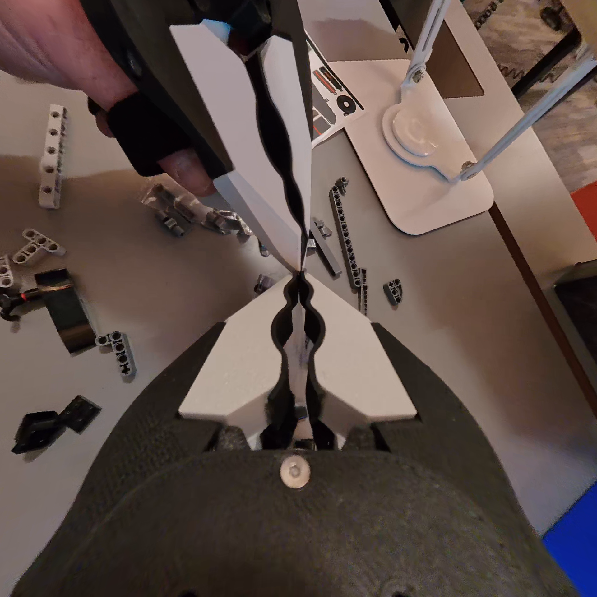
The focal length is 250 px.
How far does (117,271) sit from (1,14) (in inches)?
5.10

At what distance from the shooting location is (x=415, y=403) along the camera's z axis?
0.067 m

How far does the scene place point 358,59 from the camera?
311 mm

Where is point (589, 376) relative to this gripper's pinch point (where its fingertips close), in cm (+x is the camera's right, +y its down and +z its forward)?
(33.7, 10.5, 13.8)

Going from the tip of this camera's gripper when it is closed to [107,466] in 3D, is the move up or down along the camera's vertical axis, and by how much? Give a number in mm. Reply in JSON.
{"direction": "down", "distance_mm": 51}

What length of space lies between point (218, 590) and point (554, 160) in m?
2.732

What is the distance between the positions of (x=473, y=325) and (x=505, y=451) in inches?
4.73

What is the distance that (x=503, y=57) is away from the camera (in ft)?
6.281

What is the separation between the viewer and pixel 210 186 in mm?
118

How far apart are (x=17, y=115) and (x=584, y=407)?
59.7cm

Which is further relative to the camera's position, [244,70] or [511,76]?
[511,76]

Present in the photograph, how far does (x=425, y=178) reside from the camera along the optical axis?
0.950ft

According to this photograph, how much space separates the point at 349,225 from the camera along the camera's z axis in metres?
0.250

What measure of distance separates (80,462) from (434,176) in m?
0.407

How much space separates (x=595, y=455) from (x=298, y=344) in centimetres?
34.5

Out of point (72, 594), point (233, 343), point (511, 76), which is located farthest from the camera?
point (511, 76)

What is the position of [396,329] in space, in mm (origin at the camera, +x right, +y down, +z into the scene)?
(92, 29, 236)

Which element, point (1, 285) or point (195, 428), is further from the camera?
point (1, 285)

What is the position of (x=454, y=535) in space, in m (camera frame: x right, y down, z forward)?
(0.026, 0.039, 0.042)

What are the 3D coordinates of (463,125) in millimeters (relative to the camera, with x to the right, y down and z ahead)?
(222, -233, 337)

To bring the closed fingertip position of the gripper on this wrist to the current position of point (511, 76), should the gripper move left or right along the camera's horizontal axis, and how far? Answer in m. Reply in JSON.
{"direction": "right", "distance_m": 1.504}

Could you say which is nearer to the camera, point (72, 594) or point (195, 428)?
point (72, 594)

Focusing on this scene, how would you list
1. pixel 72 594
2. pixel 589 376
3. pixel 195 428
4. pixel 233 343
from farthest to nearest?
pixel 589 376 > pixel 233 343 > pixel 195 428 > pixel 72 594

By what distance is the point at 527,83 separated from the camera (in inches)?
54.07

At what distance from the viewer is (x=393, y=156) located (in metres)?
0.284

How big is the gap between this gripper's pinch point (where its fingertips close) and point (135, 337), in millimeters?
126

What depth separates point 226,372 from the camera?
0.244ft
